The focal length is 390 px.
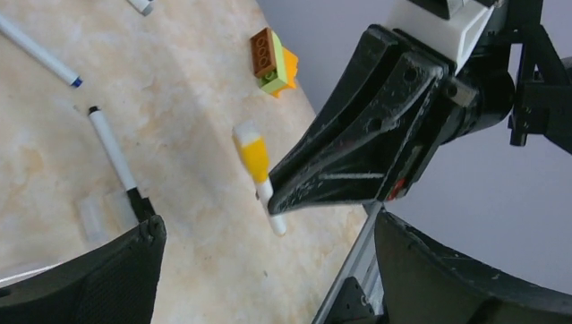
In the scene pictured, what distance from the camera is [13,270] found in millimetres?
223

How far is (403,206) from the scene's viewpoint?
27.50 inches

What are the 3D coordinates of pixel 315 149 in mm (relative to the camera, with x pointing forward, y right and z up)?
(240, 18, 8)

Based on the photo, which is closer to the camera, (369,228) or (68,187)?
(68,187)

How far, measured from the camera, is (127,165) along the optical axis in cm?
30.2

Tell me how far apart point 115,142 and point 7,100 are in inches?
3.01

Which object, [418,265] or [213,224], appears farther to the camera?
[213,224]

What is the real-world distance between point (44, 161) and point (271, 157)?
0.881 ft

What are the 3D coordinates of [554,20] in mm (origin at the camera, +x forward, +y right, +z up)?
(509, 345, 182)

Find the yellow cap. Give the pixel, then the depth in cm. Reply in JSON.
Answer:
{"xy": [252, 156], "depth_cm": 19.5}

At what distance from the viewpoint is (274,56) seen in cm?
51.1

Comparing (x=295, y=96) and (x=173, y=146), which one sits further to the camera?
(x=295, y=96)

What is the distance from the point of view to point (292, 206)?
0.242 meters

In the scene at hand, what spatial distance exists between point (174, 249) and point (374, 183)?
0.575ft

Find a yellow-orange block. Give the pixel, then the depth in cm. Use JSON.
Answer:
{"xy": [291, 66], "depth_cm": 54.2}

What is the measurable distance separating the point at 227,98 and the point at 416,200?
401mm

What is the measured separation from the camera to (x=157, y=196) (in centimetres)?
32.5

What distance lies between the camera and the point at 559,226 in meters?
0.598

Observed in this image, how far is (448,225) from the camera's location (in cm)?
67.5
